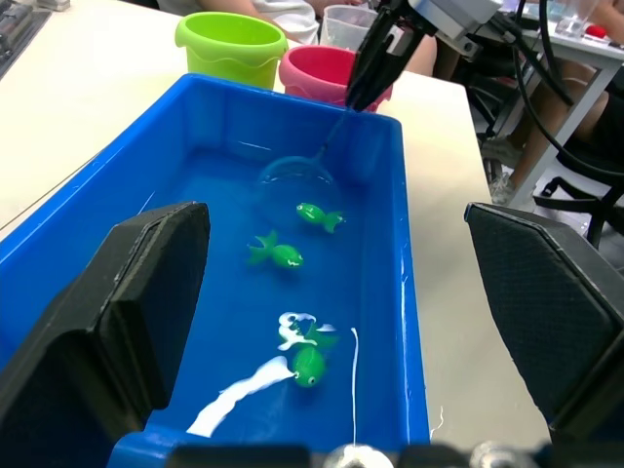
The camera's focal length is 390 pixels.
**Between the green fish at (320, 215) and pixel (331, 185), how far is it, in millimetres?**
51 mm

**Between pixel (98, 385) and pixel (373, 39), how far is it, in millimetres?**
282 mm

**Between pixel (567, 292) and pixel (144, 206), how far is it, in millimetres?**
272 mm

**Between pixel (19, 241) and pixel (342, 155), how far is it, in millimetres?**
238 mm

